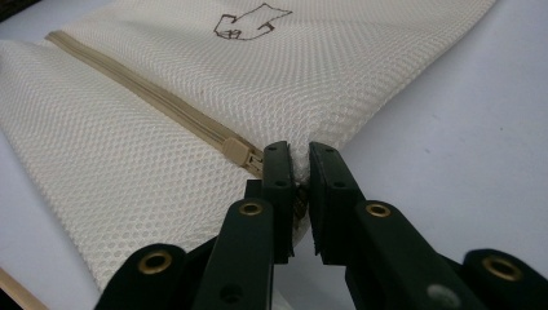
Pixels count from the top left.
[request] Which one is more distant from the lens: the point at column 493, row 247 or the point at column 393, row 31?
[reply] The point at column 393, row 31
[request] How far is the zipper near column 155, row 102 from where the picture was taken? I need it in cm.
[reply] 18.1 cm
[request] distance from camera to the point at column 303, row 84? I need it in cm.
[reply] 16.2 cm
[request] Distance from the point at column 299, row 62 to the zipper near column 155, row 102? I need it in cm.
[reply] 9.6 cm
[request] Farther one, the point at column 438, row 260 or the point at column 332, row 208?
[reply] The point at column 332, row 208
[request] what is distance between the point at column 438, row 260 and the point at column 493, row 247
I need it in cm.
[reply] 8.8 cm
